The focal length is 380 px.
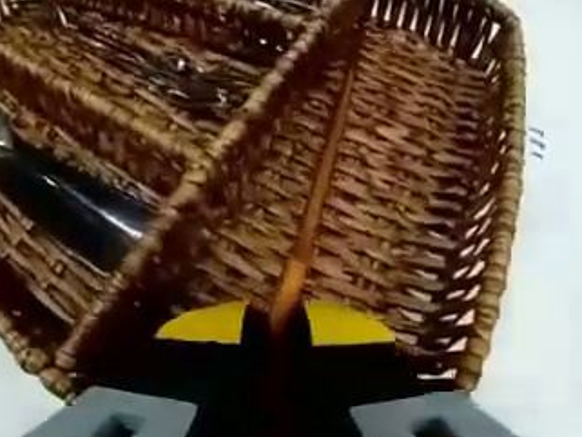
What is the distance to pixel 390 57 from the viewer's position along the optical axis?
0.206 m

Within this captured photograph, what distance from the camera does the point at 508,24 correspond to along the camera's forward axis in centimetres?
16.6

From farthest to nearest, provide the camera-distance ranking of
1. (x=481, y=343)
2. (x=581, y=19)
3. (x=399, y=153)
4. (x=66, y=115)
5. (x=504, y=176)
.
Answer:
1. (x=581, y=19)
2. (x=399, y=153)
3. (x=66, y=115)
4. (x=504, y=176)
5. (x=481, y=343)

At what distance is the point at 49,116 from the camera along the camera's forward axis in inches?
6.40

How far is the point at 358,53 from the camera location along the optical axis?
204 mm

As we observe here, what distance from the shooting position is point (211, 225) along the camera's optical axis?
0.139 m

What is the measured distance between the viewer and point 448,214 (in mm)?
162

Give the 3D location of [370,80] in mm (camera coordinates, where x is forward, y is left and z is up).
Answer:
(195, -44, 73)

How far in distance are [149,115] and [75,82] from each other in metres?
0.058

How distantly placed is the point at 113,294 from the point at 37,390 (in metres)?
0.083

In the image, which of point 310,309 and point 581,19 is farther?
point 581,19

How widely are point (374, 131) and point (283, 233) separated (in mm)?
69

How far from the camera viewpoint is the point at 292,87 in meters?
0.153

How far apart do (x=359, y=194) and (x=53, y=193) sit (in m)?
0.140

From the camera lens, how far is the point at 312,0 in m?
0.215

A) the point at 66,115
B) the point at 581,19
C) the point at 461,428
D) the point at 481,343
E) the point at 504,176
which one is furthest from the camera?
the point at 581,19

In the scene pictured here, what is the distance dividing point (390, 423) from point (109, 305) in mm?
76

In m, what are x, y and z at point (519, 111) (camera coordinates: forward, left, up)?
(0.134, -0.095, 0.039)

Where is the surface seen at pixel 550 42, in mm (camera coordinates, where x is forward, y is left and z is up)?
(254, -233, 138)

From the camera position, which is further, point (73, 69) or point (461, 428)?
point (73, 69)

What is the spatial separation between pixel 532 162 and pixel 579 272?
71mm

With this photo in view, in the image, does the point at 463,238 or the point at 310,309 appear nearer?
the point at 310,309

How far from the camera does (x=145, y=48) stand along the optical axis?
19.6 cm
